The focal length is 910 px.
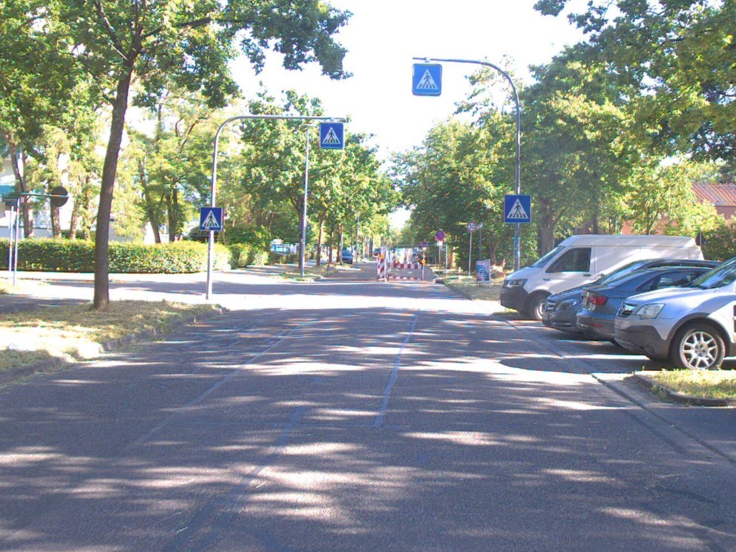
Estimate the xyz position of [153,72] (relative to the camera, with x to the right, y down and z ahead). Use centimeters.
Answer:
(-561, -508, 2419)

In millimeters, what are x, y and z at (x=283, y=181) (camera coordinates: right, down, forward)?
(-5489, -5858, 59785)

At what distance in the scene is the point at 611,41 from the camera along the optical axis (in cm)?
1722

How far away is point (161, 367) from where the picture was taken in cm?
1259

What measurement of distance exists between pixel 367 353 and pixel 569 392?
4090 millimetres

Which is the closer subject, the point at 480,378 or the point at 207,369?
the point at 480,378

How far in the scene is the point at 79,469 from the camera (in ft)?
21.5

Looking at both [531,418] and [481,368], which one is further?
[481,368]

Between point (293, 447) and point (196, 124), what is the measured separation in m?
60.1

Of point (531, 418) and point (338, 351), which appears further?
point (338, 351)

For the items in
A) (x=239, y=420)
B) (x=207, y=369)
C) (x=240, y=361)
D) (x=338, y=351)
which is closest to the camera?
(x=239, y=420)

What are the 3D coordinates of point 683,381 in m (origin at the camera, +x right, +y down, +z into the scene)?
(3.81, 1.22, 10.87)

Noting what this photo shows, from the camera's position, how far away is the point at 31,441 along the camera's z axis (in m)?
7.62

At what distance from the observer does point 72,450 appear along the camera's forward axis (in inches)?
284

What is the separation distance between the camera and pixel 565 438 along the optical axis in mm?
7702

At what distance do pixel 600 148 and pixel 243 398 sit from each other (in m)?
27.7

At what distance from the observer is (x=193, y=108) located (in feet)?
213

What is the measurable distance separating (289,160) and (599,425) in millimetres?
52298

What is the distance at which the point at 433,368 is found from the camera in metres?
12.2

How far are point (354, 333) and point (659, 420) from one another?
29.0 feet

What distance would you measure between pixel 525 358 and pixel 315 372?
387 centimetres

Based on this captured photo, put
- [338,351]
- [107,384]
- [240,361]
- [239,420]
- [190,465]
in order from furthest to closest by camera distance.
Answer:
[338,351] > [240,361] > [107,384] > [239,420] > [190,465]

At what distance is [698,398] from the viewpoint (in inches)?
384
